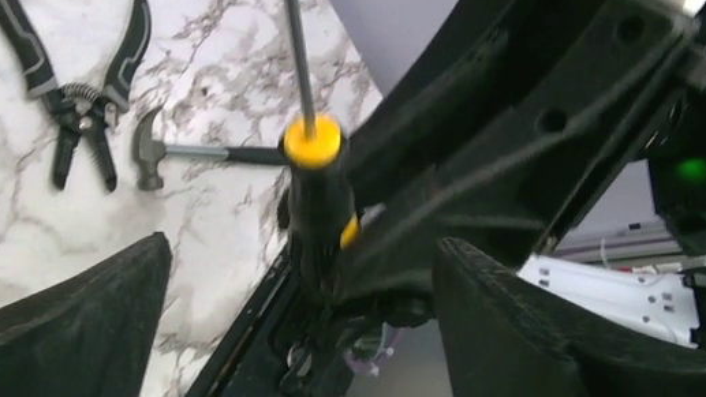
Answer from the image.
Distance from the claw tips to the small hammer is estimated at 27.8 cm.
